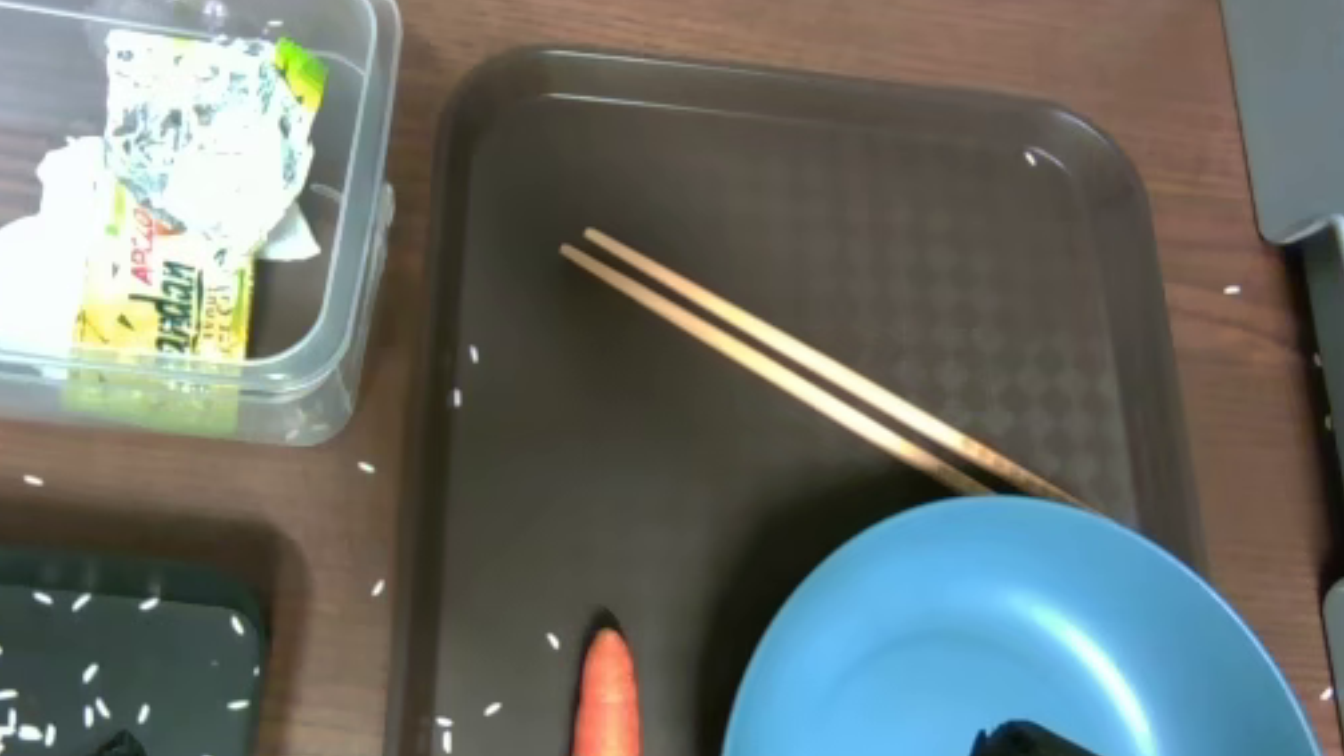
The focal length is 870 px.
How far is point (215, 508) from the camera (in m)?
0.306
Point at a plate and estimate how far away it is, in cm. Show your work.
Location: (995, 613)
Edges: (724, 749), (1277, 669)
Size in the image = sqrt((1277 - 724)^2 + (749 - 669)^2) = 559 px
Actual size: about 18.5 cm
Distance from the camera = focal length * actual size / size in the image = 870 * 18.5 / 559 = 28.8 cm
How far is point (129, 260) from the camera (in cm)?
29.3
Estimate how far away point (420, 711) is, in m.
0.293
